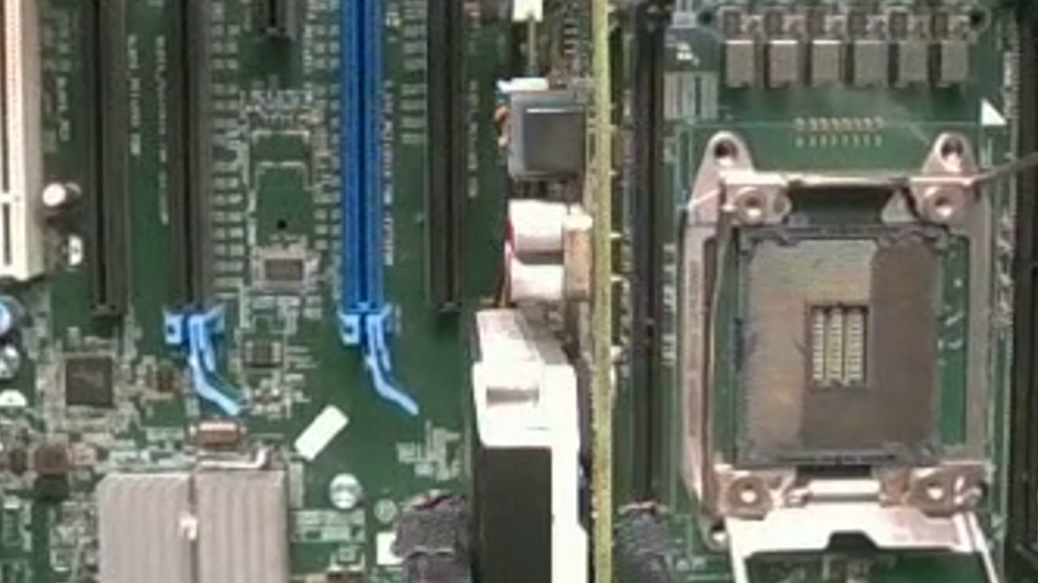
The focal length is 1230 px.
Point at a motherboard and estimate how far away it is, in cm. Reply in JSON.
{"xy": [247, 213], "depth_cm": 29.4}
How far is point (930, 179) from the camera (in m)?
0.293
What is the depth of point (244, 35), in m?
0.292
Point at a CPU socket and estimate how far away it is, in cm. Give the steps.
Location: (833, 341)
Edge pixels: (835, 176), (835, 540)
Apparent size = 540 - 176 = 364 px
Actual size ≈ 8.7 cm
Distance from the camera = focal length · actual size / apparent size = 1230 · 8.7 / 364 = 29.4 cm
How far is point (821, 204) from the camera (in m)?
0.296
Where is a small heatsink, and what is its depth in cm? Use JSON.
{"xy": [188, 547], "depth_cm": 29.1}
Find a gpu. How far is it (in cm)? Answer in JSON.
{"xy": [528, 462], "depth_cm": 12.2}
